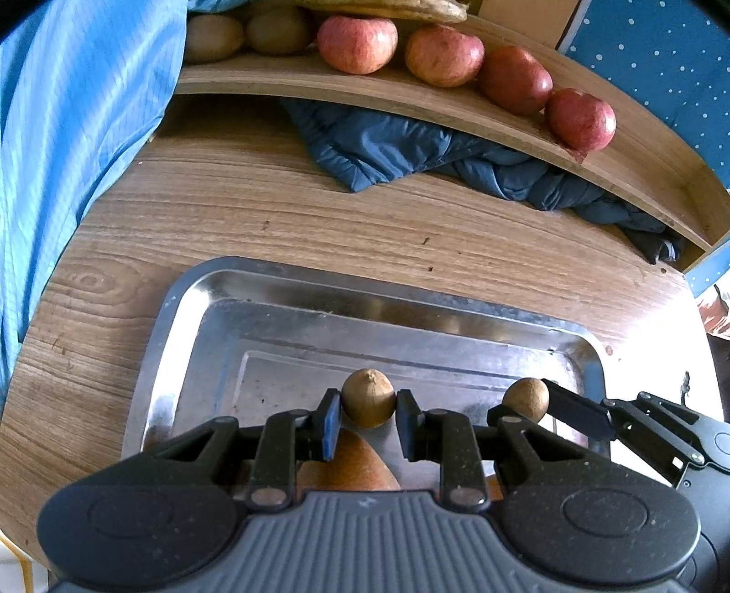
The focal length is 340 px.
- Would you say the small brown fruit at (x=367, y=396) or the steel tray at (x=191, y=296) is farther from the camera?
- The steel tray.
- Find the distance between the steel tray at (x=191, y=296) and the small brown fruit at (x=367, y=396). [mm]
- 117 mm.
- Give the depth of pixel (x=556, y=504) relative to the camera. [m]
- 0.049 m.
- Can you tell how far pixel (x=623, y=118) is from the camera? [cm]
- 25.8 cm.
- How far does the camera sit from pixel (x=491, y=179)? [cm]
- 27.5 cm.
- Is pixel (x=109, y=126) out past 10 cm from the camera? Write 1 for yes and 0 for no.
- 1
